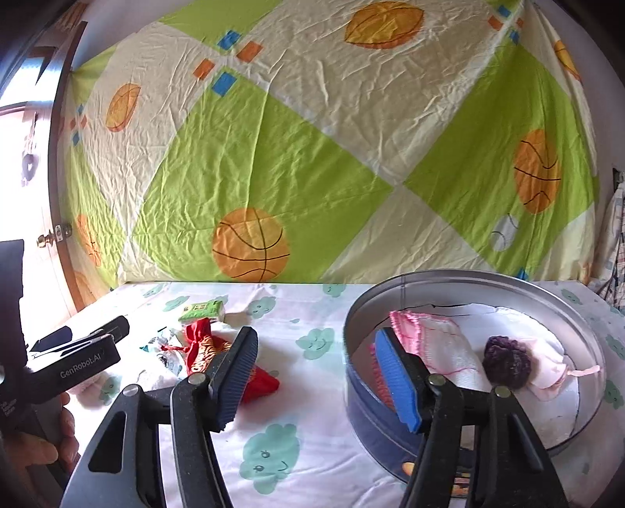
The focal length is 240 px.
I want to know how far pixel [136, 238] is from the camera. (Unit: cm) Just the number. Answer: 43.7
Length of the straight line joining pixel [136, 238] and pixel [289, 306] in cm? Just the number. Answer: 39.5
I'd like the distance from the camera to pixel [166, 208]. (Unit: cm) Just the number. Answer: 39.6
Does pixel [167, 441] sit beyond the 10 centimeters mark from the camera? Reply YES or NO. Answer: YES.
